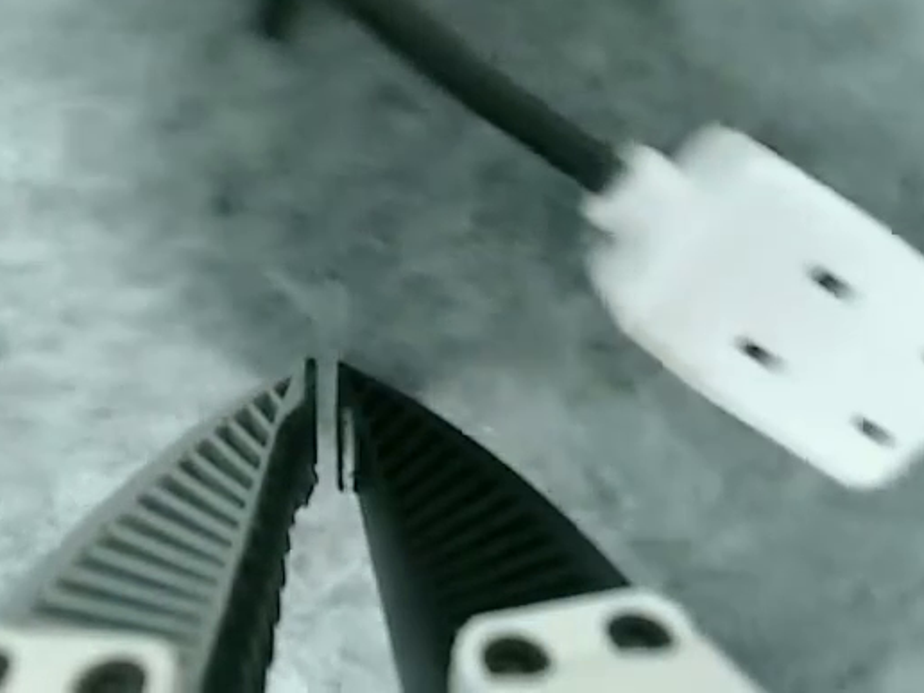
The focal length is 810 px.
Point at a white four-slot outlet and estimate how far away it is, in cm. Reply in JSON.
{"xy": [790, 308], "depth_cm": 9.9}
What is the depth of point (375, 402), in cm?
11.2
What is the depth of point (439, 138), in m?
0.114
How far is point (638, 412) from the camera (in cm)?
12.8
